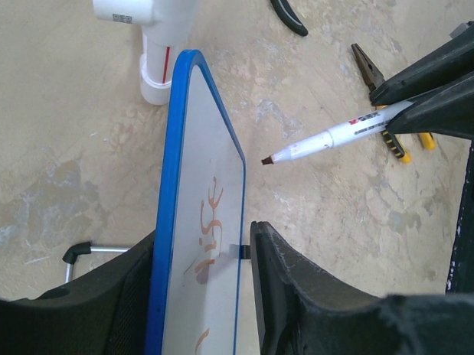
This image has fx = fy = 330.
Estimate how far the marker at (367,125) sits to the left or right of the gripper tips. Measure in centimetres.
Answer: right: 6.9 centimetres
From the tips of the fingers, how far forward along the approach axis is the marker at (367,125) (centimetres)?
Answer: 3.4 centimetres
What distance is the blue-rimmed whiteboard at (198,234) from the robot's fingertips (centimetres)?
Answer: 1.0 centimetres
